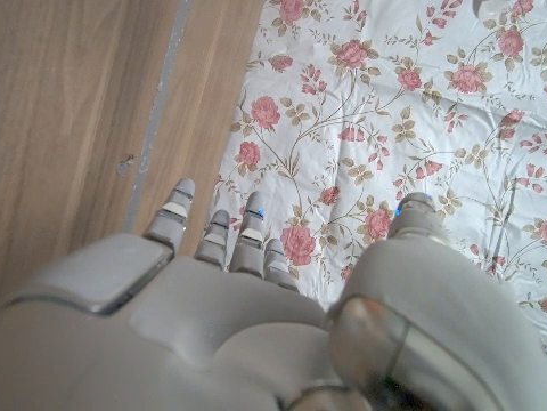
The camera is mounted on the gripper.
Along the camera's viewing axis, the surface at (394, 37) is 54.1 centimeters out.
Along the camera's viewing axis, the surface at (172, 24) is 27.5 centimeters out.
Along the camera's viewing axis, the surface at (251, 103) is 55.6 centimeters out.
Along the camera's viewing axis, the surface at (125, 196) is 26.8 centimeters out.
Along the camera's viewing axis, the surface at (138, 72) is 24.3 centimeters out.
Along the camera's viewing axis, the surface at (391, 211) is 54.8 centimeters out.
